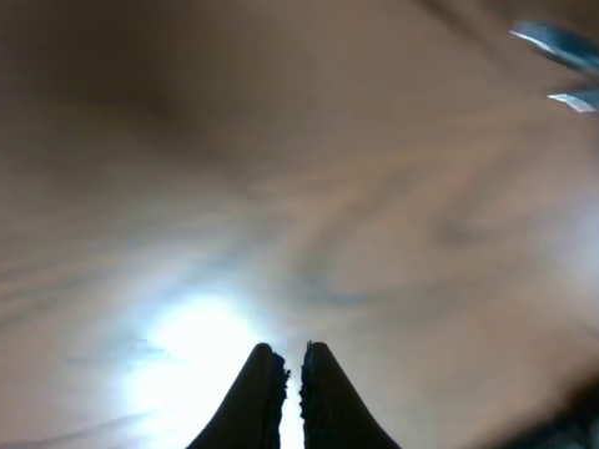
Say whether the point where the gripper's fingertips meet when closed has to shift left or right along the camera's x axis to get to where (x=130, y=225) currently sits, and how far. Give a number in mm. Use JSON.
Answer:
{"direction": "left", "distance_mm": 80}

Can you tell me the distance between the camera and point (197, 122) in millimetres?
200

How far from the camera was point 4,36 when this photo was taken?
0.171m

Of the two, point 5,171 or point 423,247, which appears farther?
point 423,247

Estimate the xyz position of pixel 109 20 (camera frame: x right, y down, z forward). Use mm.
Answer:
(-88, -94, 183)

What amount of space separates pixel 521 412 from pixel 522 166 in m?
0.174

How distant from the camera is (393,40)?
227 millimetres

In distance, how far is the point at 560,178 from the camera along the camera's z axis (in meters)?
0.277

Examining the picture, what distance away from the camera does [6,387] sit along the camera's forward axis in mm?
188

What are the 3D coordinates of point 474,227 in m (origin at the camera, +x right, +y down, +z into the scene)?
(0.111, 0.002, 0.259)

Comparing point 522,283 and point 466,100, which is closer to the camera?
point 466,100

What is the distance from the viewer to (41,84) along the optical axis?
0.583 feet

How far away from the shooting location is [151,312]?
0.204 m

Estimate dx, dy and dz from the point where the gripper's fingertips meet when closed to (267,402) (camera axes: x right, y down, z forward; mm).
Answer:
(-2, -2, -24)

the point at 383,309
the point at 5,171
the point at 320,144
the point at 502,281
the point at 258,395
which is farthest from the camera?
the point at 502,281

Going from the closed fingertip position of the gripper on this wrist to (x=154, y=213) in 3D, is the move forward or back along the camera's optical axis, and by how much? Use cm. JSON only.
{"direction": "forward", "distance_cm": 10.4}

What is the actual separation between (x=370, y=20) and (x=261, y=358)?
20.3cm

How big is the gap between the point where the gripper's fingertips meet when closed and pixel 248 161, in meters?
0.135

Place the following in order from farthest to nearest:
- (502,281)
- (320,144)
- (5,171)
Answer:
(502,281), (320,144), (5,171)

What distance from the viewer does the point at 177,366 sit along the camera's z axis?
0.694 ft

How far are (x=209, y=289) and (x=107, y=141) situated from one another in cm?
8.8

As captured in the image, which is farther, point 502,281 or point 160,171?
point 502,281

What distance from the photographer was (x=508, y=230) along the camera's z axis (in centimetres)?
26.8

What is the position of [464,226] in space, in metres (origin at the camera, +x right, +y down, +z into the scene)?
(0.104, 0.001, 0.257)

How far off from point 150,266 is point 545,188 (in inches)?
10.02

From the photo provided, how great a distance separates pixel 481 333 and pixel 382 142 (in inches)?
5.71

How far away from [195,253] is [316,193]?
2.85 inches
